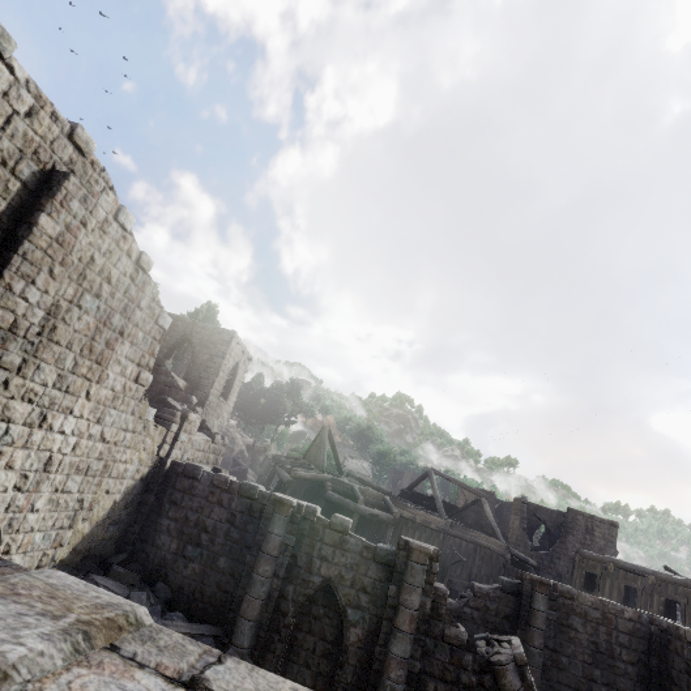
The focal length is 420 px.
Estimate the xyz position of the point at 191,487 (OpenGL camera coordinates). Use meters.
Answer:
(-5.60, -5.11, -15.28)

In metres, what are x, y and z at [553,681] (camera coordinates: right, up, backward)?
(7.85, -12.68, -16.92)

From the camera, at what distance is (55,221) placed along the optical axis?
823 cm

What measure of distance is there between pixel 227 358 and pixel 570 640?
76.2 feet

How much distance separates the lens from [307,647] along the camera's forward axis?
13702mm

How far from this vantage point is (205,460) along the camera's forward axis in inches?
762

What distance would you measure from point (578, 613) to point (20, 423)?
67.2ft

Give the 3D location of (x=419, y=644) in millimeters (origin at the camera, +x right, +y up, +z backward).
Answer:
(2191, -8873, -13101)

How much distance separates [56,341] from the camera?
9585 mm

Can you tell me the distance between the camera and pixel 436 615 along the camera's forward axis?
13.5 meters

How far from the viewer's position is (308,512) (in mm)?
14712

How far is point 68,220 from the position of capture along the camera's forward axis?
8.52 meters

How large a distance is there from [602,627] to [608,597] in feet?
26.9

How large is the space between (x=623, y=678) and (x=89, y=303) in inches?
888

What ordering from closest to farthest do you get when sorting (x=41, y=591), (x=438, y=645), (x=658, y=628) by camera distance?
(x=41, y=591)
(x=438, y=645)
(x=658, y=628)

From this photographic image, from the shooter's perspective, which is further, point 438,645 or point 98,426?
point 438,645

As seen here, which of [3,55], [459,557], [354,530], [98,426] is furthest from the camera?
[354,530]

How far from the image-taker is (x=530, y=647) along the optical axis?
16.9 m

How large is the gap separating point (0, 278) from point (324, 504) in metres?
23.5

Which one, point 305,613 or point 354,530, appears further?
point 354,530

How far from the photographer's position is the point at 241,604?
13.7 m

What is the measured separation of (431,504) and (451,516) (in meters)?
1.94
